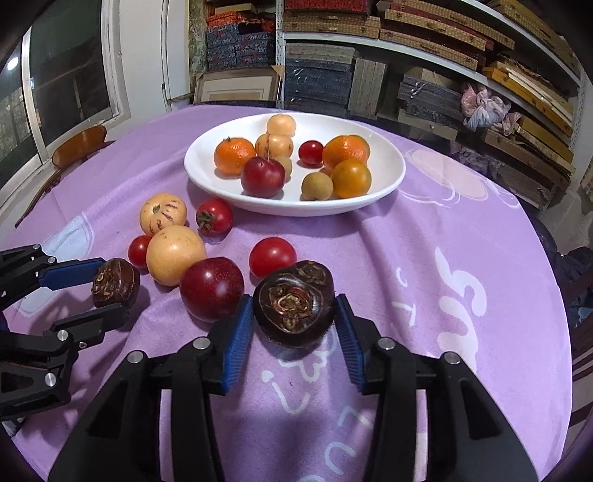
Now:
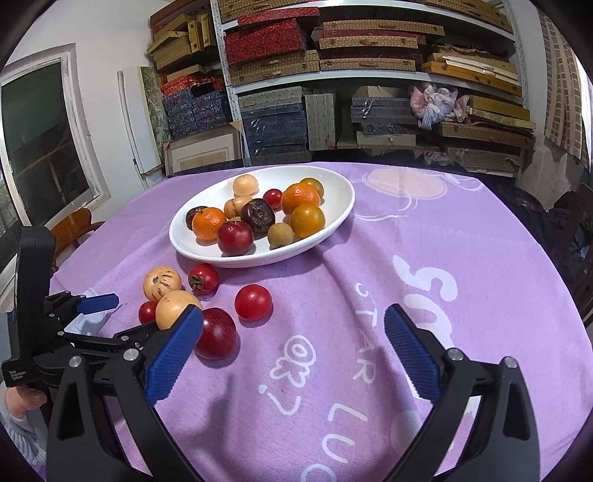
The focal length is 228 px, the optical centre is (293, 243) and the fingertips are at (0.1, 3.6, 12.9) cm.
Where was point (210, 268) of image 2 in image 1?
[226, 206]
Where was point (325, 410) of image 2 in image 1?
[336, 412]
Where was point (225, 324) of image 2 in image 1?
[233, 282]
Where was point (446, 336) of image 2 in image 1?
[472, 355]
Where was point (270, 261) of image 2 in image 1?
[298, 214]
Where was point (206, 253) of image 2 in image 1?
[224, 188]
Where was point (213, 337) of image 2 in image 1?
[215, 296]
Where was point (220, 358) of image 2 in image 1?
[217, 322]
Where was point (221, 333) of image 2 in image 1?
[225, 292]
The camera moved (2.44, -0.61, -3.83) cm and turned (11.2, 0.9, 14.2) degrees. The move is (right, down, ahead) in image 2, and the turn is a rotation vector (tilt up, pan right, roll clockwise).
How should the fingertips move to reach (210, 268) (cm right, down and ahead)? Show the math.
Same point in image 1: (226, 206)
Lens distortion: too large to triangulate
Depth by eye ≈ 21.9 cm
Right of the camera ≈ -8.4 cm
Down from the camera ≈ 2.5 cm
From the fingertips = (right, down, depth) - fingertips = (-8.4, 2.5, 21.9) - (0.1, 3.6, 12.9) = (-8.5, -1.1, 9.0) cm
Between the fingers? no
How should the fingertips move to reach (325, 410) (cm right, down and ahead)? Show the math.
Same point in image 1: (336, 412)
Lens distortion: too large to triangulate
Depth by eye ≈ 11.8 cm
Right of the camera ≈ 2.1 cm
Down from the camera ≈ 10.8 cm
From the fingertips = (right, down, depth) - fingertips = (2.1, 10.8, 11.8) - (0.1, 3.6, 12.9) = (2.0, 7.2, -1.1) cm
Between the fingers? no
